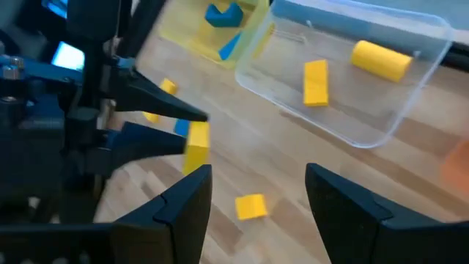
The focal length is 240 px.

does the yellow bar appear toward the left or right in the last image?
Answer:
Right
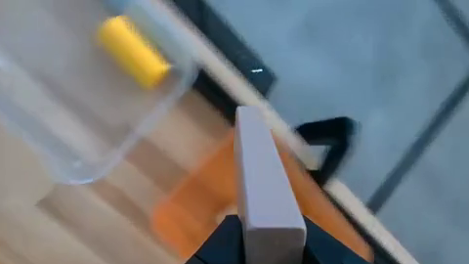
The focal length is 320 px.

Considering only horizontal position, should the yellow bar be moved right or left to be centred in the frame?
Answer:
Right
